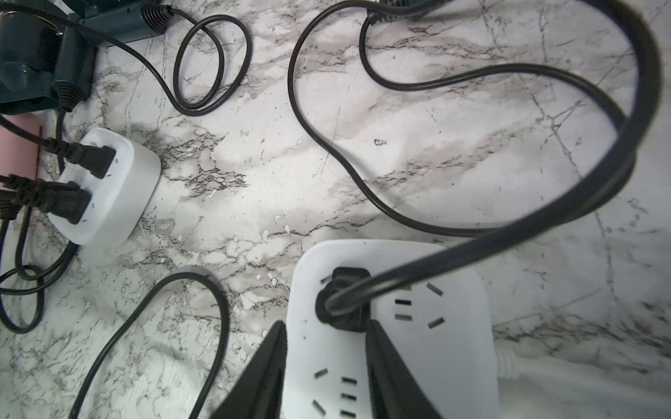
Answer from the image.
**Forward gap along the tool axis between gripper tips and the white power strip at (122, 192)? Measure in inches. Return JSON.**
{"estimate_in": 5.0}

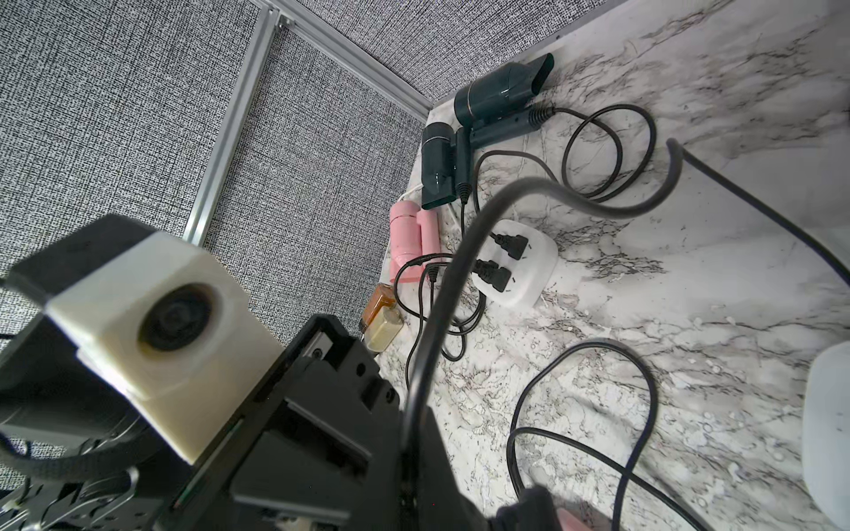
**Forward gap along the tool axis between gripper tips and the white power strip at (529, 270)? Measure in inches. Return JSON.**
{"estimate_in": 9.8}

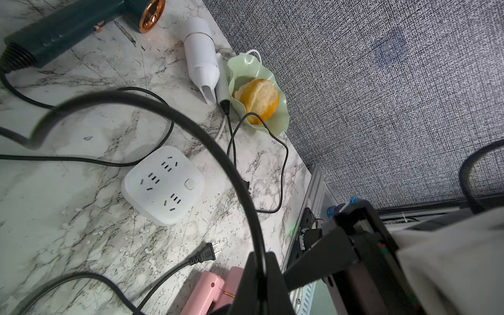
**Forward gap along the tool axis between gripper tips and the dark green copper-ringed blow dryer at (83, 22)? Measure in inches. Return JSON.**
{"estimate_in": 9.3}

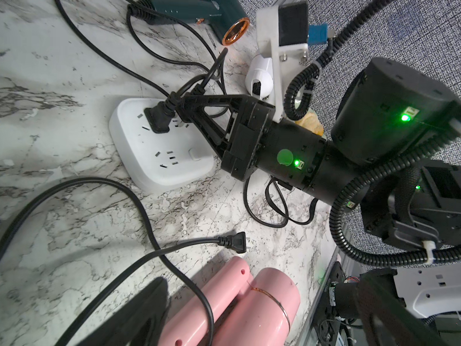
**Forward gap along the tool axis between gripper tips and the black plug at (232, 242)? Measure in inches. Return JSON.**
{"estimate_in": 5.2}

